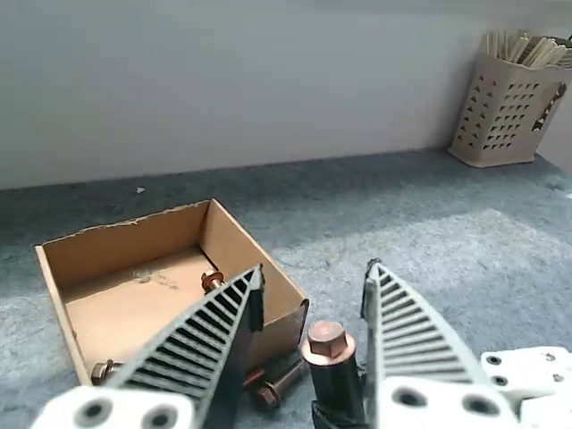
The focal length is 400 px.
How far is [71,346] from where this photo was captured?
24.6 cm

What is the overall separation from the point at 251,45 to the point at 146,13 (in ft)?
0.39

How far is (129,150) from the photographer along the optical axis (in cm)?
48.1

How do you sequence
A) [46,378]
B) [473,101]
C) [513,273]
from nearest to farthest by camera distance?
1. [46,378]
2. [513,273]
3. [473,101]

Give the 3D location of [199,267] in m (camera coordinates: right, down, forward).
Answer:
(-0.081, 0.051, 0.382)

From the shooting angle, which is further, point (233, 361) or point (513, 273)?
point (513, 273)

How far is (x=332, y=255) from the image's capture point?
1.387 feet

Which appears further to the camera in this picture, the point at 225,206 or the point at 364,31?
the point at 364,31

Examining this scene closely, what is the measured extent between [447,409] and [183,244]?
0.35 metres

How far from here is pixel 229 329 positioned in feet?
0.33

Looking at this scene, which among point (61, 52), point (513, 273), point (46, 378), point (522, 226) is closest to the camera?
point (46, 378)

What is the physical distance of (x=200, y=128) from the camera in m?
0.50

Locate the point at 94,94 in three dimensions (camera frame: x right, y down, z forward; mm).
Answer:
(-204, -128, 432)

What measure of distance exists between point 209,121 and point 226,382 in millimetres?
443

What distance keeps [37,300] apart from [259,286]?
29.3 cm

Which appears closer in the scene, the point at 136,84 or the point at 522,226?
the point at 136,84

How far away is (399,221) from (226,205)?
0.690 ft

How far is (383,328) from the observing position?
0.10m

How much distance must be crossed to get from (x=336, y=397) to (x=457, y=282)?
11.71 inches

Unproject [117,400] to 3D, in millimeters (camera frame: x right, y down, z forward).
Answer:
(-31, 34, 74)

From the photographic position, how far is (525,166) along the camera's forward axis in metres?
0.67

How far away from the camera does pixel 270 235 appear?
1.439ft

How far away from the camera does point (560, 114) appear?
735mm
